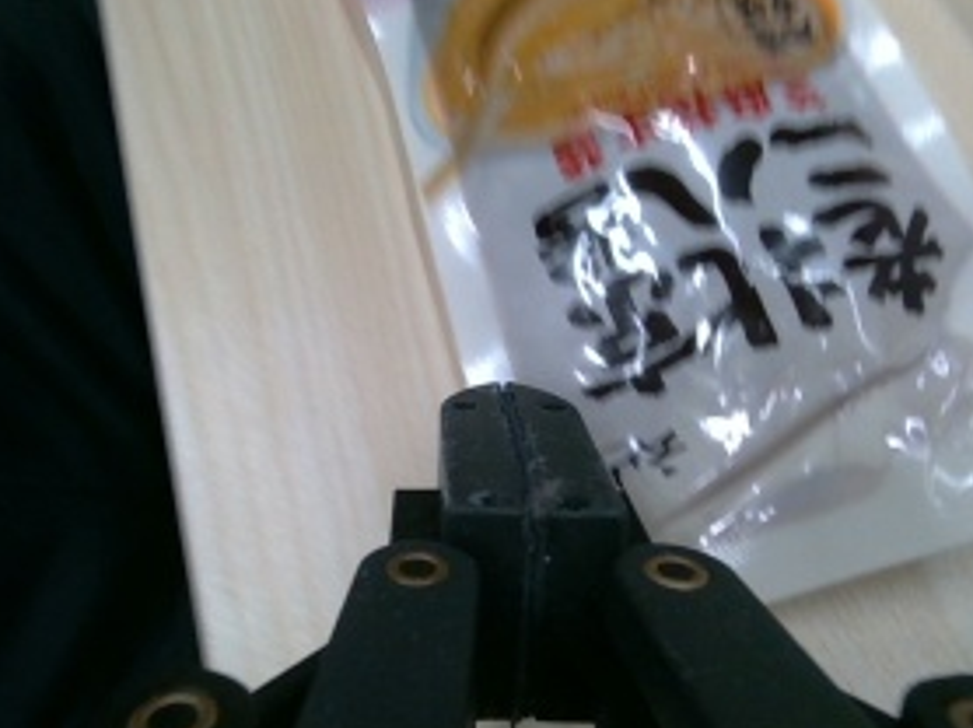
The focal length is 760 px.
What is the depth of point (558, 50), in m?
0.130
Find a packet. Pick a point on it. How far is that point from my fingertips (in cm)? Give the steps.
Where the fingertips would meet: pixel (485, 446), depth ≈ 11.2 cm
Packet: pixel (722, 257), depth ≈ 11.1 cm
Ahead = object depth - fingertip depth = 11.1 - 11.2 = -0.1 cm
Right of the fingertips ≈ 3.5 cm
Down from the fingertips ≈ -2.8 cm
Total distance = sqrt(ahead^2 + right^2 + down^2) = sqrt((-0.1)^2 + 3.5^2 + (-2.8)^2) = 4.5 cm
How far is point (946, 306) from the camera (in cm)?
10.9
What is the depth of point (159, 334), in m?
0.144
